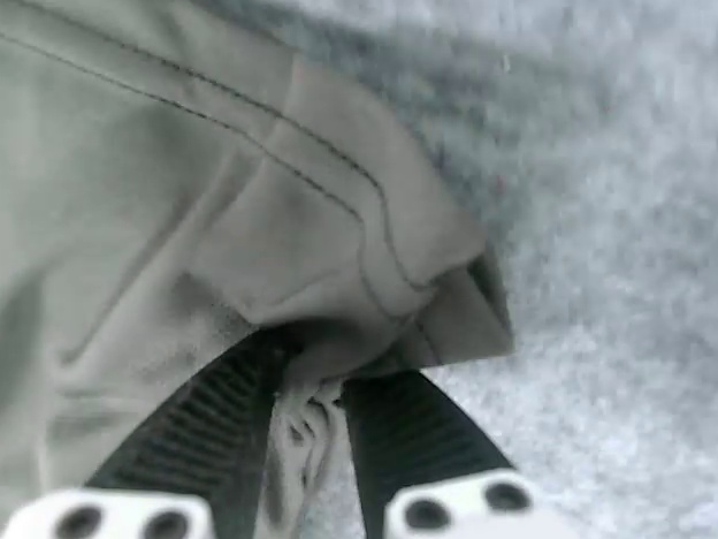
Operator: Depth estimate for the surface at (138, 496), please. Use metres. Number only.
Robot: 0.076
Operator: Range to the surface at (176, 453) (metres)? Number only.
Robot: 0.088
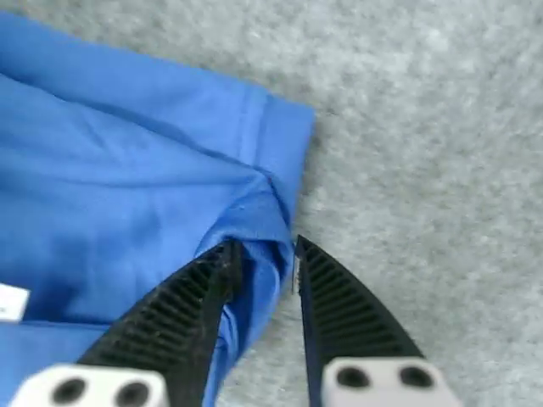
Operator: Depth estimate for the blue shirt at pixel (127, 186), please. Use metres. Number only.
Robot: 0.138
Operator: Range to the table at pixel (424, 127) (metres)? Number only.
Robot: 0.138
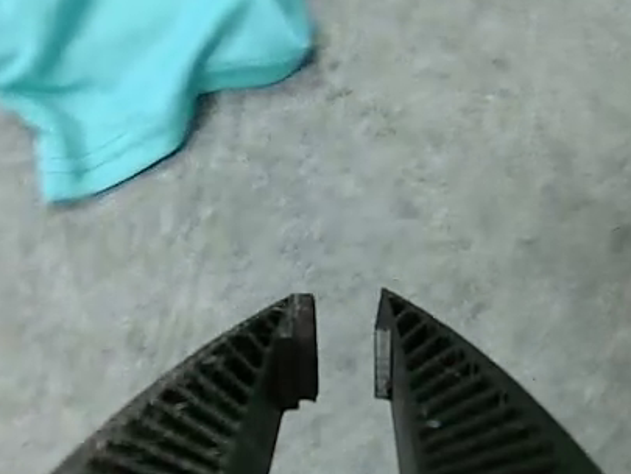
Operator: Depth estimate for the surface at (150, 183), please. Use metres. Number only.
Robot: 0.321
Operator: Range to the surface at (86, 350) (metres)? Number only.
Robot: 0.316
